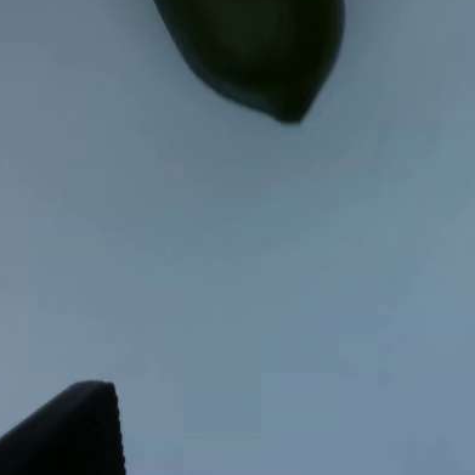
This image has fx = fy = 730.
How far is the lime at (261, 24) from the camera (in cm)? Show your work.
Real size ≈ 5.9 cm
Opposite edges: (165, 24), (344, 24)
Size in the image = 344 - 165 = 179 px
Distance = focal length · real size / size in the image = 730 · 5.9 / 179 = 24.1 cm
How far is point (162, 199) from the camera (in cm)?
28.2
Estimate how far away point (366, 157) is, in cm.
28.5
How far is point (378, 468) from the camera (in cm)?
30.7
